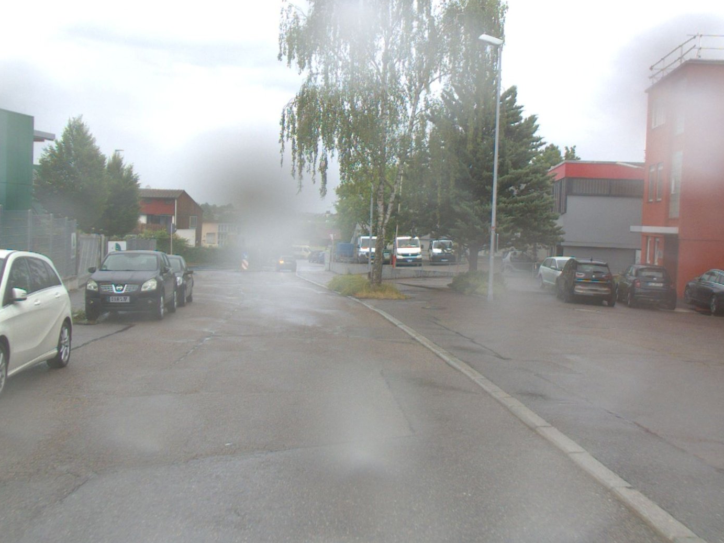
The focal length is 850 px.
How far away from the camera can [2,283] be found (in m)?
9.58

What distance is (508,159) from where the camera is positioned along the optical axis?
32484 mm

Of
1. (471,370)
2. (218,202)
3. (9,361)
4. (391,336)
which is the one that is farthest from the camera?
(218,202)

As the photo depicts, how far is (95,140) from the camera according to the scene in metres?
50.1

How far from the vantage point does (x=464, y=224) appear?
32.1 meters

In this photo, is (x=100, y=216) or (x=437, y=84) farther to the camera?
(x=100, y=216)

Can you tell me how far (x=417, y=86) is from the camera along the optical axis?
105ft

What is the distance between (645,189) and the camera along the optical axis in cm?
4242

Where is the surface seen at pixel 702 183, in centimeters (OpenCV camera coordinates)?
(1413, -349, 3496)

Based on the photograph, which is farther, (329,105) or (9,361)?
(329,105)

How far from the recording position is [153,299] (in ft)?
65.2

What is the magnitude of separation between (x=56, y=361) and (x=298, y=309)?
14.4 metres

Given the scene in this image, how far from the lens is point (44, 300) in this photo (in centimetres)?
1077

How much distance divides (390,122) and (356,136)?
1.67 metres

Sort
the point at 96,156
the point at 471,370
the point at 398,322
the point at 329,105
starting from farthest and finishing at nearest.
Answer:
1. the point at 96,156
2. the point at 329,105
3. the point at 398,322
4. the point at 471,370

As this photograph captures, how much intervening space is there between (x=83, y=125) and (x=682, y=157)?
33677 millimetres

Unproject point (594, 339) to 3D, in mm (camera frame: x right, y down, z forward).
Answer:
(4466, 1232, 16263)

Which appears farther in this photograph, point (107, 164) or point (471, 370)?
point (107, 164)

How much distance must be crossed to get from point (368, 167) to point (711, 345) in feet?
54.0

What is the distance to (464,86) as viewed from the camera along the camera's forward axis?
32489 millimetres

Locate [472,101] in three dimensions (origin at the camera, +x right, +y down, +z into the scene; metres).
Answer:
(3.96, -5.77, 30.07)

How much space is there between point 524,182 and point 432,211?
209 inches

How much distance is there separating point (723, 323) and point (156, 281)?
17.4 metres
